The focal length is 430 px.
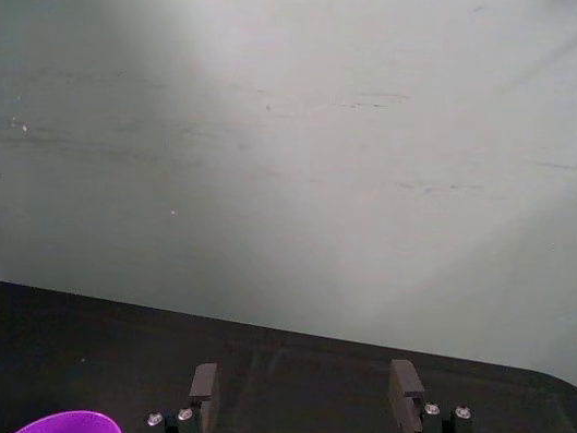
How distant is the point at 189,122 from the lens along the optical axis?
77.3 centimetres

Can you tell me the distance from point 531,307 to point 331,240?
1.200 feet

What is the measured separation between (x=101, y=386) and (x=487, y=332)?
0.662 metres

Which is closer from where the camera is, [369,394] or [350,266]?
[369,394]

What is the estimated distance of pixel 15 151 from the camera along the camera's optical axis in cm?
85.2

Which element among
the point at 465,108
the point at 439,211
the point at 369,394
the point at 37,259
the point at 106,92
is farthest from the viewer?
the point at 37,259

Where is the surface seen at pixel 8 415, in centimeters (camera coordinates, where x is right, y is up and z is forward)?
(-23.8, -16.9, 35.3)

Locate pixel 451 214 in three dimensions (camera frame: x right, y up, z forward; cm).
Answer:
(27.5, 0.4, 73.5)

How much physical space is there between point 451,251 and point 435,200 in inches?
3.78

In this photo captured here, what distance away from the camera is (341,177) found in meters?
0.751

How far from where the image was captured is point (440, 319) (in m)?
0.790

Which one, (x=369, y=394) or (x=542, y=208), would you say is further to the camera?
(x=542, y=208)

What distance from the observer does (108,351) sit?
0.442m

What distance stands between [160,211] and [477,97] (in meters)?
0.590

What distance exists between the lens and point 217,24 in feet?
2.365

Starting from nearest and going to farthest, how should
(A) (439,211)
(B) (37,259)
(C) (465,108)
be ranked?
(C) (465,108) → (A) (439,211) → (B) (37,259)

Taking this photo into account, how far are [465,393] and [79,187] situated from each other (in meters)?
0.765

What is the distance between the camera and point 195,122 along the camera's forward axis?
771 millimetres

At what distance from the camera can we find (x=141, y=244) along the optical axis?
857 millimetres

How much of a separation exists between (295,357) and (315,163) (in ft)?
1.256

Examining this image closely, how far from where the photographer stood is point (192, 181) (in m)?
0.801

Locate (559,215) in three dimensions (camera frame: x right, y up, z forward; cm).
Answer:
(43.9, 0.2, 70.7)

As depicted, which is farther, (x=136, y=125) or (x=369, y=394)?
(x=136, y=125)
